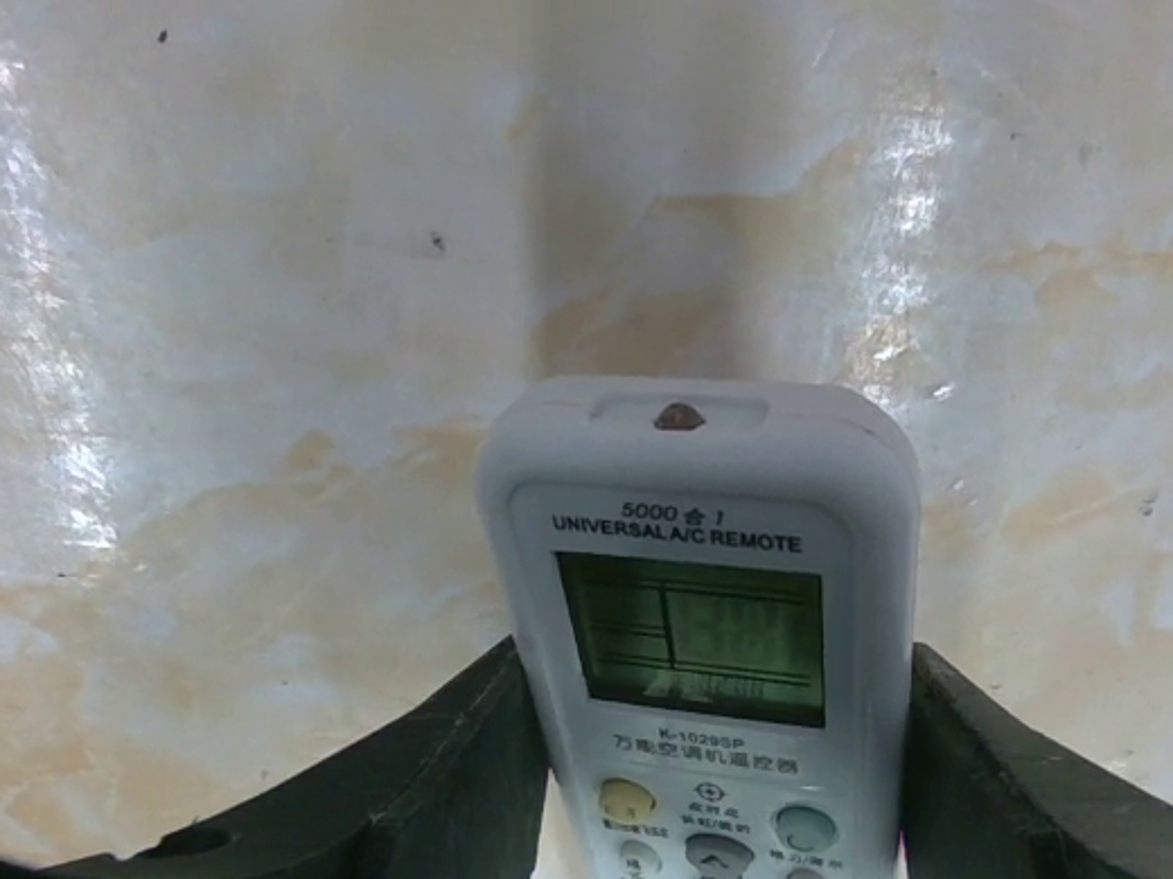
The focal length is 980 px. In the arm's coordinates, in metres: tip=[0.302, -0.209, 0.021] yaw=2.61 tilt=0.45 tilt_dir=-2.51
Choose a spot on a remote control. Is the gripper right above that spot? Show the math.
Remote control: at (698, 517)
Going straight down, the gripper lands at: (717, 667)
Error right in the picture ≈ -0.009 m
Error up in the picture ≈ 0.042 m
Picture right, in the arm's axes = (cos(yaw), sin(yaw)) = (cos(2.61), sin(2.61)) = (-0.862, 0.507)
Picture up, in the arm's axes = (-sin(yaw), cos(yaw)) = (-0.507, -0.862)
Move = error right * picture right + error up * picture up = -0.009 * (-0.862, 0.507) + 0.042 * (-0.507, -0.862) = (-0.014, -0.041) m
New position = tip + move = (0.302, -0.209) + (-0.014, -0.041) = (0.288, -0.250) m
Length of the move = sqrt((-0.014)^2 + (-0.041)^2) = 0.043 m
Lined up (within 0.02 m)? 0.043 >= 0.02, so no
